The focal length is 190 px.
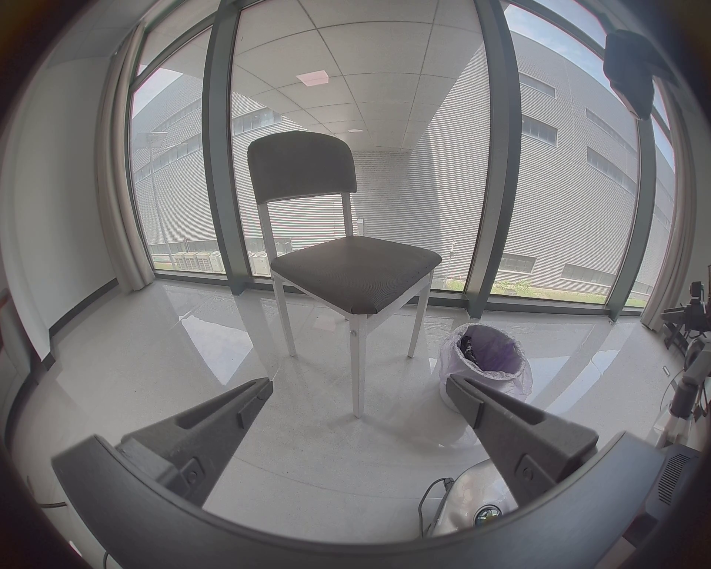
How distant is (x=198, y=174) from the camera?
3.080ft

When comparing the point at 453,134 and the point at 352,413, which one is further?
the point at 453,134

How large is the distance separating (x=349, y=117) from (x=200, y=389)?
1320mm

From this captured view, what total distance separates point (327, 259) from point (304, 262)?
59 mm

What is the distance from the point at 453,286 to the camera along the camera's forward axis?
1.048 m

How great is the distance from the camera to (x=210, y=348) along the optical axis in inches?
29.43

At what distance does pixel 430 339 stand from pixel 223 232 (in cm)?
123.9

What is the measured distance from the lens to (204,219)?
43.02 inches

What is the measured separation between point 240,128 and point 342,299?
1.209 metres

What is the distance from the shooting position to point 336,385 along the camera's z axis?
63.4cm

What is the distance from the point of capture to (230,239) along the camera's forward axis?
1017mm

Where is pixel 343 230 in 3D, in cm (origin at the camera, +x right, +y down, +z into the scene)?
(-6.4, -28.8, 99.6)

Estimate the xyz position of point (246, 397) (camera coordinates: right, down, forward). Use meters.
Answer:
(-0.047, 0.049, 0.069)

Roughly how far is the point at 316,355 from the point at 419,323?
428mm

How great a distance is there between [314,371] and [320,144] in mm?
791

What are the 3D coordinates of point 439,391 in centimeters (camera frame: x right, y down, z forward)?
(29.4, 37.2, 58.8)

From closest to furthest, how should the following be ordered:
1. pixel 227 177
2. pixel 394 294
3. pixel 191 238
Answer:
pixel 394 294 → pixel 227 177 → pixel 191 238

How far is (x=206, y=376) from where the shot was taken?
24.06 inches

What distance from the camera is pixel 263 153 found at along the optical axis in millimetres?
409

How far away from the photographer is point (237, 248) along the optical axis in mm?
1079

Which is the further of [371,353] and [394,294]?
[371,353]

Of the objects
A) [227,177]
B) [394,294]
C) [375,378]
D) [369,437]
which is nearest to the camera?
[394,294]

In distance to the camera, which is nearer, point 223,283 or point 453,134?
point 453,134
